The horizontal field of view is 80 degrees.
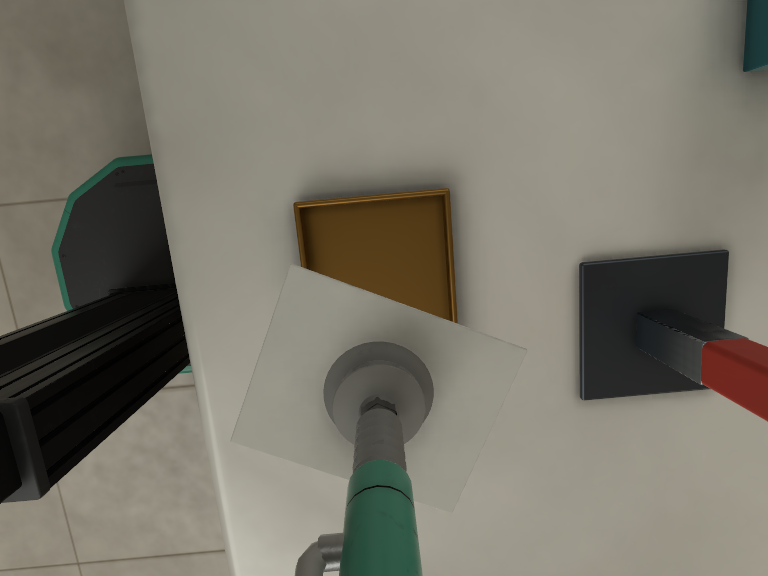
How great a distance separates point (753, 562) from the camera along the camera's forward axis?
19.84 inches

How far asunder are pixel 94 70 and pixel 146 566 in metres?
1.575

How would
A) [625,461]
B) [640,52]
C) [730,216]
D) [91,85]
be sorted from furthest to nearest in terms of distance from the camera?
[91,85], [625,461], [730,216], [640,52]

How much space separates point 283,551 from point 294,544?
0.015 metres

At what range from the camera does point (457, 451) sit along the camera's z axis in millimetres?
191

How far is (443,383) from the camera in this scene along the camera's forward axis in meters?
0.185

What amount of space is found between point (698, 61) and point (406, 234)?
297 millimetres

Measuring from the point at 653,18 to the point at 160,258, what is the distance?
1057 millimetres

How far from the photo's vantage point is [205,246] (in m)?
0.426

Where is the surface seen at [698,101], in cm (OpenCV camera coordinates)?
(28.1, -16.7, 40.7)

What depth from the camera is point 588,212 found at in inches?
16.73

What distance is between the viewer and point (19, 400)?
1.556 ft

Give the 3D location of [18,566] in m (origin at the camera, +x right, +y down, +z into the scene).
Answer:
(-1.241, 0.946, 1.547)

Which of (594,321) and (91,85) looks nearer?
(594,321)

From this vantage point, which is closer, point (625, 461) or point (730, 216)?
point (730, 216)

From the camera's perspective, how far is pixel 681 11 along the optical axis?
0.392 meters

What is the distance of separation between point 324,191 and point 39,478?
435 millimetres

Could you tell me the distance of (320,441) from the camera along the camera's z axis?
0.620 feet

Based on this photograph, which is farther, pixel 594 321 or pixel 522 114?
pixel 594 321

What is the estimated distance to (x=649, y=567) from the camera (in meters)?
0.503

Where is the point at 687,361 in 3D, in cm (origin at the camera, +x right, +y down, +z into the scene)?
(24.4, 5.9, 36.7)

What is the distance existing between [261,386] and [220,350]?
286 mm

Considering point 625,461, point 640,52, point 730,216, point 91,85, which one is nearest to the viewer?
point 640,52
